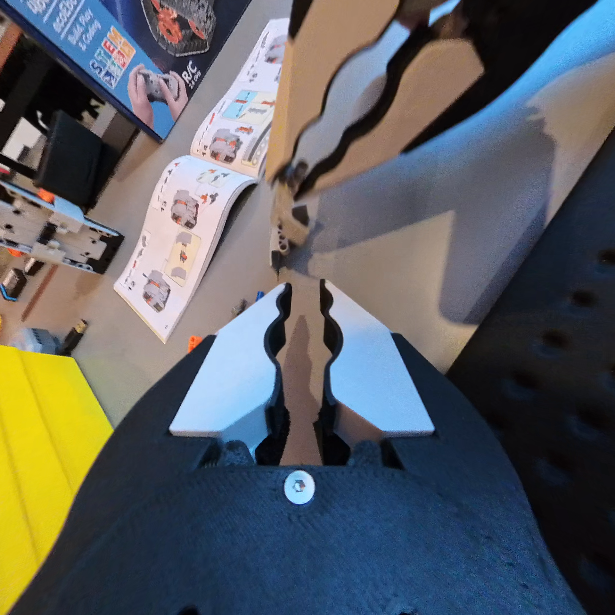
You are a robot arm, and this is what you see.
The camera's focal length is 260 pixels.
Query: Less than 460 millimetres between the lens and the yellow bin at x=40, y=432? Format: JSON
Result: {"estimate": true}
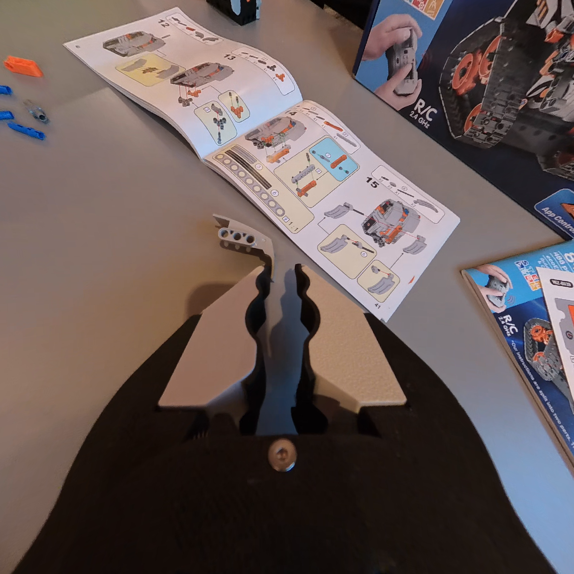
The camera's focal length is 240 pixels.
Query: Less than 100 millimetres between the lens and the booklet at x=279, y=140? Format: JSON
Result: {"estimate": false}
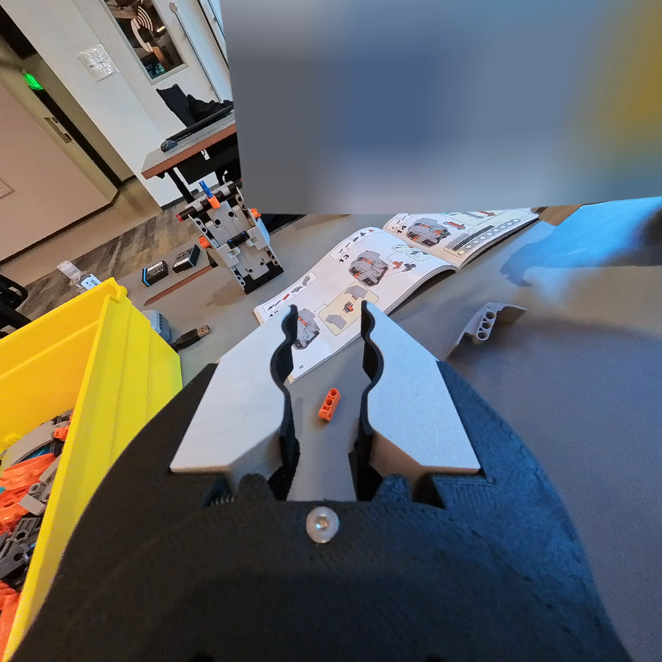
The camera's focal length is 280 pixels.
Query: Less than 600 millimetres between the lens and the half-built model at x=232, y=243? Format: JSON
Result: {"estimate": true}
